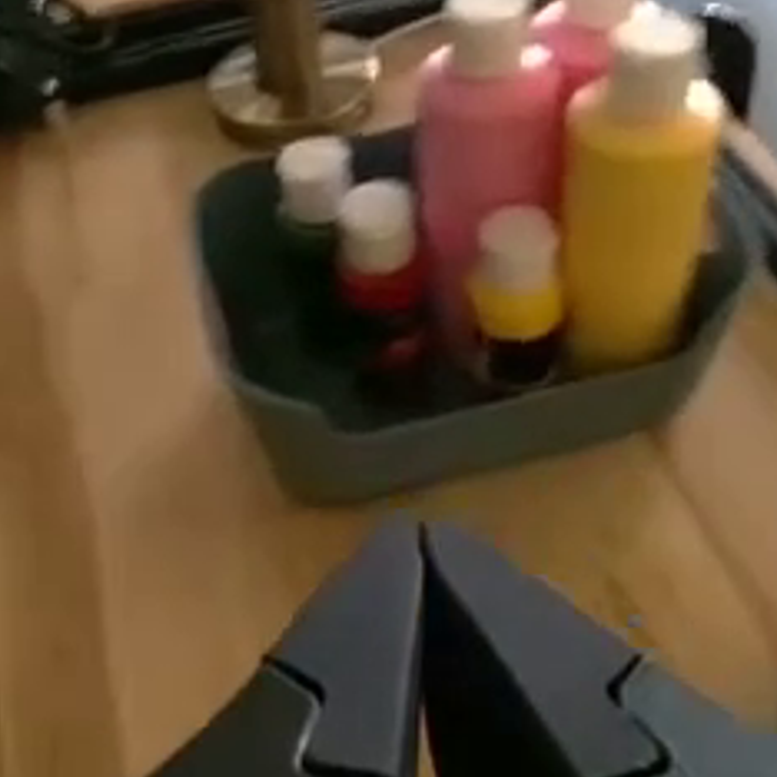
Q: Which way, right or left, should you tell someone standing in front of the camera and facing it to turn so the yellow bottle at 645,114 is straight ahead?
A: left
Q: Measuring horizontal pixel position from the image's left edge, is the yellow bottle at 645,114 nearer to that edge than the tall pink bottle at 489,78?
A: no
